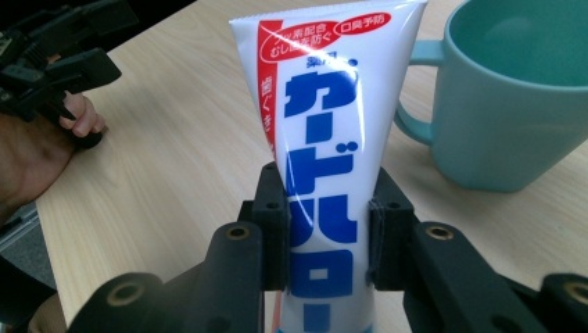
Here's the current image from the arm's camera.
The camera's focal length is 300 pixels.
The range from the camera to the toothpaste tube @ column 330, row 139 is 3 inches.
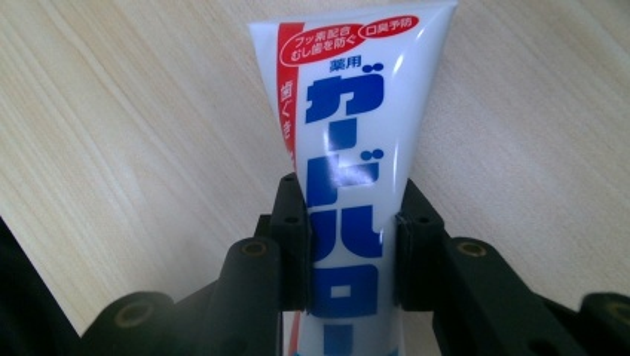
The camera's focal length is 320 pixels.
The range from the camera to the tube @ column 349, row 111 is 3 inches.
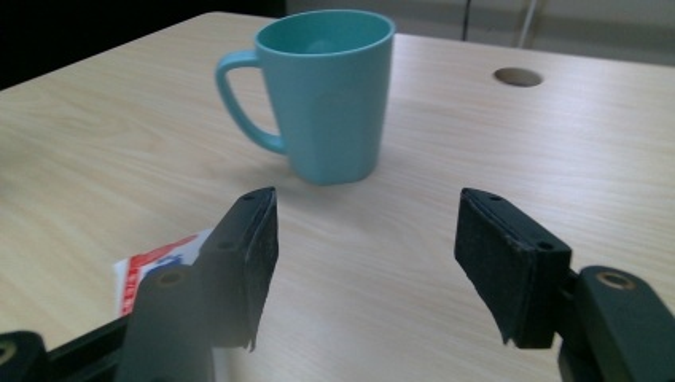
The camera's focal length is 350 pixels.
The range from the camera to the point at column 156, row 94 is 15 inches.
